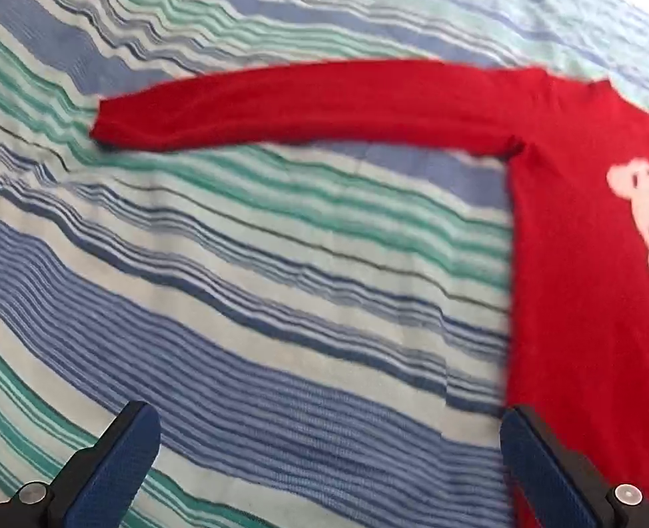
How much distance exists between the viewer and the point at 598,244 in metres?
0.23

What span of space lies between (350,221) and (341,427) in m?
0.12

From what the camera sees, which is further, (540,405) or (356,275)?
(356,275)

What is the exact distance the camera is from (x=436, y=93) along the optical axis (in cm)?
31.3

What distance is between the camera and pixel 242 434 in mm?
151

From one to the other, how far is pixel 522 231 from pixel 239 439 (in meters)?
0.19

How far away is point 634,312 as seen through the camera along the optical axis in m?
0.20

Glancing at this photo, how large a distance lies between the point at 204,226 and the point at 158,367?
0.280 feet

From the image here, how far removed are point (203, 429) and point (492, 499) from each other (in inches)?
4.87

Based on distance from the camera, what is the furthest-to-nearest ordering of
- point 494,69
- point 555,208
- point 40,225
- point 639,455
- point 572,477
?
point 494,69 > point 555,208 > point 40,225 > point 639,455 > point 572,477

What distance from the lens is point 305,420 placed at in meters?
0.16

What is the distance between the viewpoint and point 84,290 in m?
0.19

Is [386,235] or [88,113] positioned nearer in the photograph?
[386,235]

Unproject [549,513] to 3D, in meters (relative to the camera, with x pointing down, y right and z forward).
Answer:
(0.055, 0.051, 0.070)

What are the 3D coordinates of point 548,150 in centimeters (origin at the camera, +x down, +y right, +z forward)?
(-9.4, 18.0, 29.0)

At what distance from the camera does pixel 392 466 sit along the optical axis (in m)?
0.15

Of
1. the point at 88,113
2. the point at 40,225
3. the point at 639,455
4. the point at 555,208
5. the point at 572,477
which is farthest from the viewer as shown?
the point at 88,113

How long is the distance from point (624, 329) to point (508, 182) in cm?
13.0

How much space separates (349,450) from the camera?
0.15 metres

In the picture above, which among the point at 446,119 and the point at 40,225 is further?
the point at 446,119

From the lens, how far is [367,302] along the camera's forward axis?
0.653 feet

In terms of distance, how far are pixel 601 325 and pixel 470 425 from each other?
0.10 metres

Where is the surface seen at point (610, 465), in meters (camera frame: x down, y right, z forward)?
(0.094, 0.138, 0.145)
